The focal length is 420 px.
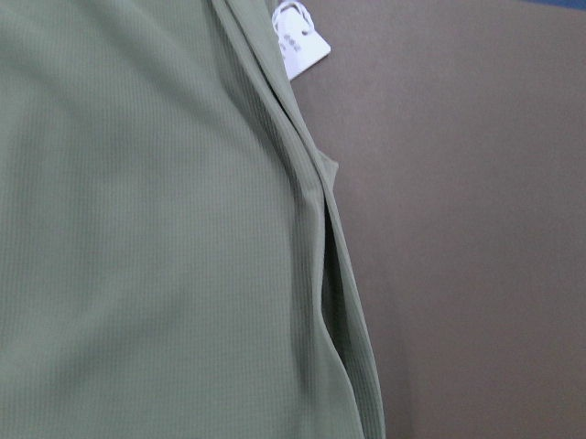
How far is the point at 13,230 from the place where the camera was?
21.3cm

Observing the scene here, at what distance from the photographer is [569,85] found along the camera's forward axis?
28.9cm

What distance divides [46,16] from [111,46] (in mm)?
41

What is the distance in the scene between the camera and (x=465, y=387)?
0.227 meters

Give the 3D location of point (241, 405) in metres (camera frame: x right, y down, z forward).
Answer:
(-0.026, 0.092, 0.208)

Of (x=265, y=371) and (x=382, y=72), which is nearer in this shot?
(x=265, y=371)

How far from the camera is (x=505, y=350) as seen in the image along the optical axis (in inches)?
9.29

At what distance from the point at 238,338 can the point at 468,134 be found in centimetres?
18.7

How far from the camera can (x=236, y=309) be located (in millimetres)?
219

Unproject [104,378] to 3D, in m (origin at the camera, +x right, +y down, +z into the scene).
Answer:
(-0.091, 0.077, 0.202)

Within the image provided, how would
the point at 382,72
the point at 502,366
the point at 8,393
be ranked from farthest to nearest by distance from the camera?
the point at 382,72
the point at 502,366
the point at 8,393

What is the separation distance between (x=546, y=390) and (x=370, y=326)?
0.105 meters

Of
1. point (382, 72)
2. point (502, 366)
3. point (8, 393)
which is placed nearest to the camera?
point (8, 393)

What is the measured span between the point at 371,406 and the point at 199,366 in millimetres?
90

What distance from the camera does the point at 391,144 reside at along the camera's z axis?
10.15 inches

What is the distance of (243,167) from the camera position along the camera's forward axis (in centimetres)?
23.7

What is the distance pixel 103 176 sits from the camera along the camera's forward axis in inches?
8.98

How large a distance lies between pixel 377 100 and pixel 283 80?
60 millimetres

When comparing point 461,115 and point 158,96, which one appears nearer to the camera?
point 158,96

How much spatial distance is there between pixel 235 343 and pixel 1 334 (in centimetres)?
11.1

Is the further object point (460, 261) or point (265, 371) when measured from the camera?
point (460, 261)

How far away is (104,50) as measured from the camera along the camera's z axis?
0.800 ft

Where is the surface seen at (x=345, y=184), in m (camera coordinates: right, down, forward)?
(0.030, -0.020, 0.247)
